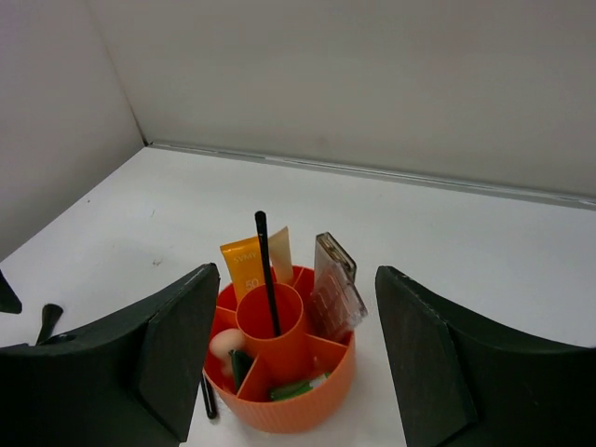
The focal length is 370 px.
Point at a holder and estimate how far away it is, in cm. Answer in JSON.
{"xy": [294, 356], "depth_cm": 33.1}
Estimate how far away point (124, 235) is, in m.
0.625
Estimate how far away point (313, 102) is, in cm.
66.7
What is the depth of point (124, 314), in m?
0.094
